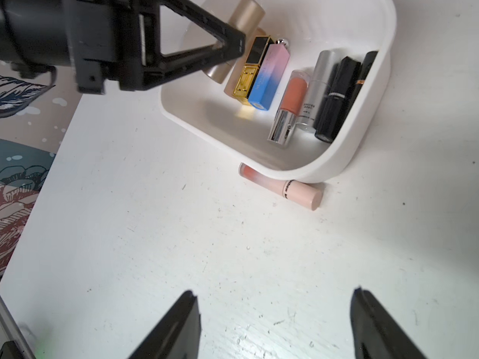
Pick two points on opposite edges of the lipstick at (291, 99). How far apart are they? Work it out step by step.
Actual size ~ 7.8 cm
Opposite edges: (276, 144), (302, 70)
Apparent size = sqrt((302 - 276)**2 + (144 - 70)**2) = 78 px
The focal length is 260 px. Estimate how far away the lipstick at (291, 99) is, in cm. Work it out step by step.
Distance = focal length * actual size / apparent size = 260 * 7.8 / 78 = 26.0 cm
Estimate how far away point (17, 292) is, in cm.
45.9
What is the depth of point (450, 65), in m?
0.21
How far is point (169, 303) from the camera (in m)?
0.28
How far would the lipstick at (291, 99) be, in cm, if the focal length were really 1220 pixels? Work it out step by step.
Distance = focal length * actual size / apparent size = 1220 * 7.8 / 78 = 122.0 cm
